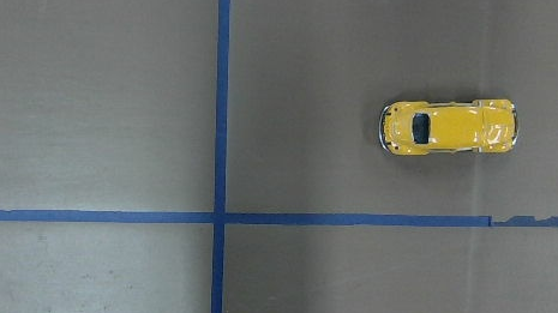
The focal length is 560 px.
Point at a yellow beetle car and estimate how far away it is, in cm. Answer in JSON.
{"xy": [417, 127], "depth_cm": 47.9}
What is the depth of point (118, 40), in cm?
49.0
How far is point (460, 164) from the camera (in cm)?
51.7
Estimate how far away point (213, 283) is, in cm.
51.0
